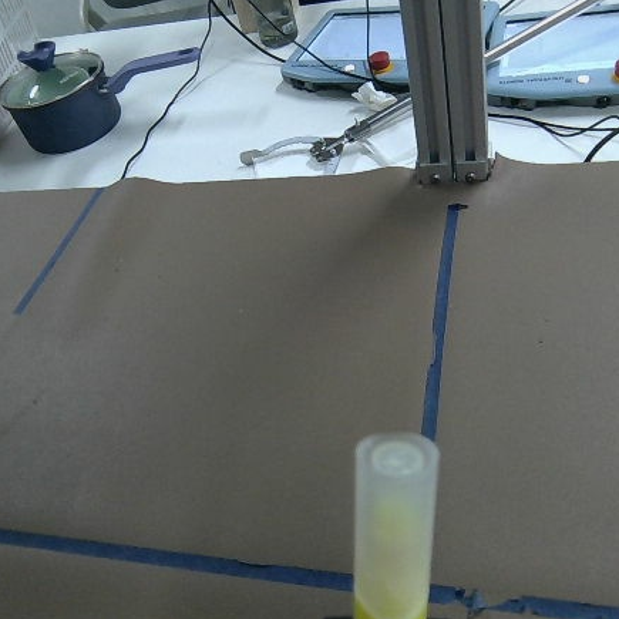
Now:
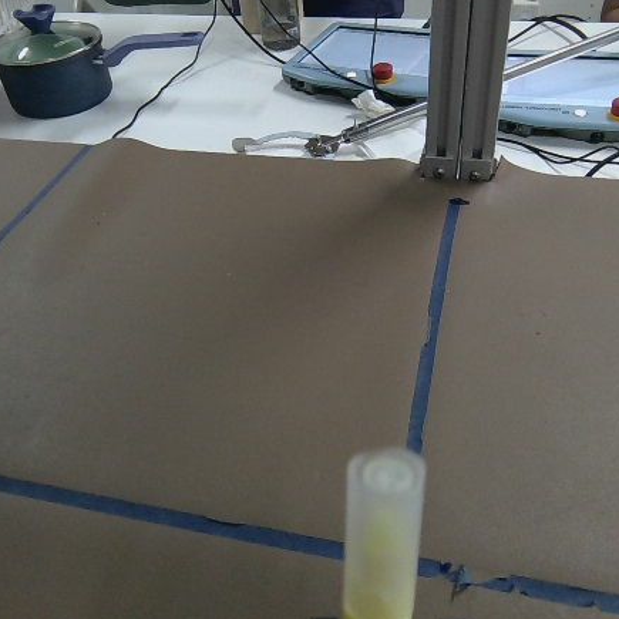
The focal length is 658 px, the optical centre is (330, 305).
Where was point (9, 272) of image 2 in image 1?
[41, 331]
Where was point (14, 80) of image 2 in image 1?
[28, 121]
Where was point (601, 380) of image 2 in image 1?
[604, 386]
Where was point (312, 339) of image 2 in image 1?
[323, 370]
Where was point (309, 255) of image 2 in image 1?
[315, 281]
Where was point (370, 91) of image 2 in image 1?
[369, 83]
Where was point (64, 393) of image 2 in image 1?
[101, 449]
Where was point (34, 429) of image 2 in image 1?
[78, 487]
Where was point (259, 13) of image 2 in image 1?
[253, 12]
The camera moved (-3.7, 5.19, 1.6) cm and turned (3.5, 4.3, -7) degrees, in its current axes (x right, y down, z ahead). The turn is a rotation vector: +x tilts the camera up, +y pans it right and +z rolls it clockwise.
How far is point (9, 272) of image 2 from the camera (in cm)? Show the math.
Match in image 1: (41, 331)
Lens distortion: small
Without the rotation = (41, 331) rotated by (-3.5, -4.3, 7) degrees = (-24, 333)
Disparity in y = 333 - 272 = 61 px
Pixels from centre = 333 - 305 = 28 px
Depth = (focal length · move down - pixels from centre · move ahead) / disparity = (658 · 5.19 - 28 · 1.6) / 61 = (3415.02 - 44.8) / 61 = 3370.22 / 61 = 55.2 cm
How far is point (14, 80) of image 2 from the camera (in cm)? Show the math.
Match in image 1: (28, 121)
Lens distortion: small
Without the rotation = (28, 121) rotated by (-3.5, -4.3, 7) degrees = (-5, 119)
Disparity in y = 119 - 80 = 39 px
Pixels from centre = 119 - 305 = -186 px
Depth = (focal length · move down - pixels from centre · move ahead) / disparity = (658 · 5.19 - (-186) · 1.6) / 39 = (3415.02 - (-297.6)) / 39 = 3712.62 / 39 = 95.2 cm
